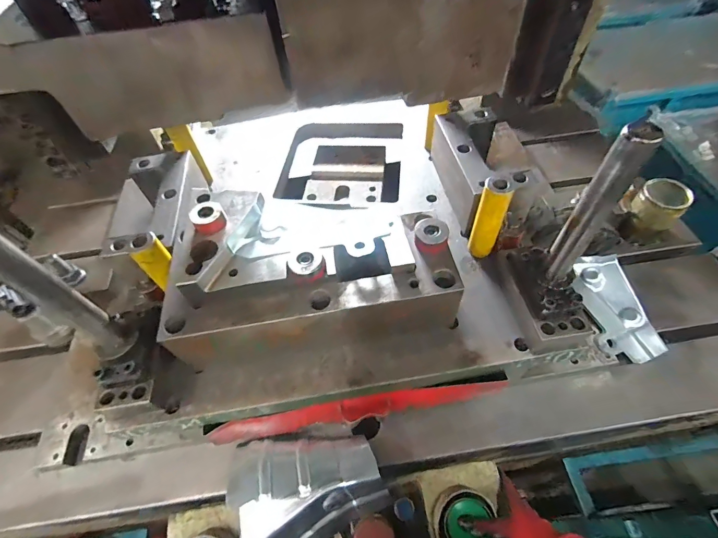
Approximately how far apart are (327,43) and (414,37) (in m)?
0.046

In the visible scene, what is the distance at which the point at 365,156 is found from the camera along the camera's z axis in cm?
87.9

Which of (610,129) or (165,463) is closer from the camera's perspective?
(165,463)

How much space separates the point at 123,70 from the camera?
0.234 m

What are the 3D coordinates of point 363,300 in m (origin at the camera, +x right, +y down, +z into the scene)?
(0.006, 0.039, 0.452)

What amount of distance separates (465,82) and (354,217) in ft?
0.930

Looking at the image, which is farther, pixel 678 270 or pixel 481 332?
pixel 678 270

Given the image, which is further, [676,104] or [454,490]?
[676,104]

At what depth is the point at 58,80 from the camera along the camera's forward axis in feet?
0.755

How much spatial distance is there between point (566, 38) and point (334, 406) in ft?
1.839

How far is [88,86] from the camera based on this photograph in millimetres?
235

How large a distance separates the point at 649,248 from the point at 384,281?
0.638 m

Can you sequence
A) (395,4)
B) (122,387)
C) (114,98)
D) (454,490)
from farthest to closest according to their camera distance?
(454,490)
(122,387)
(114,98)
(395,4)

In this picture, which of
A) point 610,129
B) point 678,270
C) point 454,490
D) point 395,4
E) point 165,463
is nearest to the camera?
point 395,4

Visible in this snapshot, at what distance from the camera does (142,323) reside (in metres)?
0.488

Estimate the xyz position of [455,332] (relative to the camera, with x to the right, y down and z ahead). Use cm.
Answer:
(14.1, 9.3, 52.7)

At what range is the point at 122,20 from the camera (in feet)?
0.799

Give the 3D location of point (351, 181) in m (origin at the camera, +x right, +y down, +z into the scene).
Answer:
(-0.017, -0.194, 0.805)

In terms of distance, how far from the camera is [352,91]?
0.209 metres

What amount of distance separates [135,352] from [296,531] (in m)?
0.317

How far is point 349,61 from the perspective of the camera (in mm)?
195

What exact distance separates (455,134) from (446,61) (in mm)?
400

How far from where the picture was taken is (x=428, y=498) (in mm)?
551
